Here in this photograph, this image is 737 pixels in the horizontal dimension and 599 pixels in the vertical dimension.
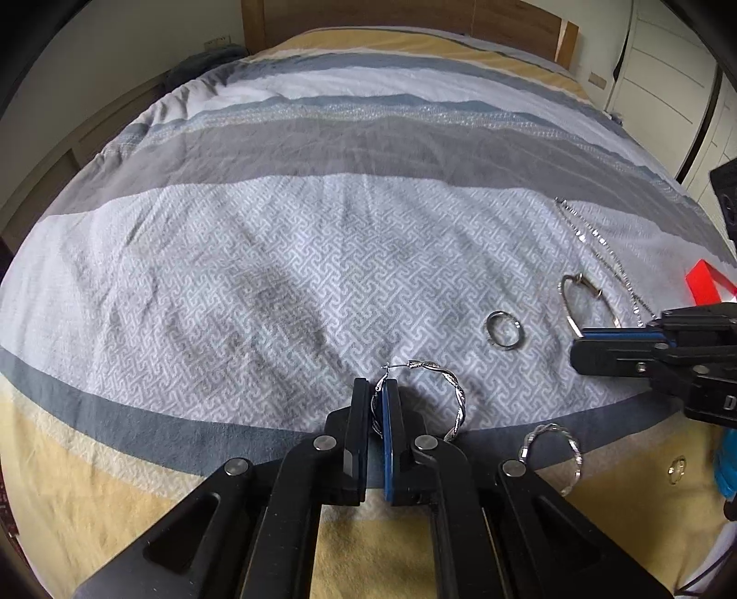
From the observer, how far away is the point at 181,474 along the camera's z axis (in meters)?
0.08

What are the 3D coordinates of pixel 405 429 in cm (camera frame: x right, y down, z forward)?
(1.0, 3.8, 8.8)

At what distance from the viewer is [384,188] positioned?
0.19m

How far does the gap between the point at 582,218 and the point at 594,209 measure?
3.8 cm

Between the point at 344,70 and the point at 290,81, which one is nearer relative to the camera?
the point at 290,81

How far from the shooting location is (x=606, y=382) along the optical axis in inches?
4.65

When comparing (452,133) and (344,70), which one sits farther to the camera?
(344,70)

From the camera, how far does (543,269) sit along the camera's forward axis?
0.510 ft

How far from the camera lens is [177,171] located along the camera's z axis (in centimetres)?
20.3

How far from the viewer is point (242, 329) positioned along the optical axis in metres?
0.12

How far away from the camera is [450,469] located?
67 millimetres

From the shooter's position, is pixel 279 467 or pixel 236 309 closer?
pixel 279 467

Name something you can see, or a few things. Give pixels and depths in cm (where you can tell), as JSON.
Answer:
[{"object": "striped bedcover", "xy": [322, 230], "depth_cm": 16.1}, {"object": "red box", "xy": [704, 286]}, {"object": "small gold ring", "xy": [676, 469]}, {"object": "bangle", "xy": [565, 300]}, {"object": "twisted silver hoop earring", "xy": [454, 392]}, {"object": "wooden headboard", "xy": [414, 18]}]

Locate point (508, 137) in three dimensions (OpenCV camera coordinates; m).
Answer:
(0.163, -0.214, 0.268)

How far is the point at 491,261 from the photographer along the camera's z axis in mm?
157

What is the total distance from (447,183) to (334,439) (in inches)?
7.79

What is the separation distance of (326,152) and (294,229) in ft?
0.36

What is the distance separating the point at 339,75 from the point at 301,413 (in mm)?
608
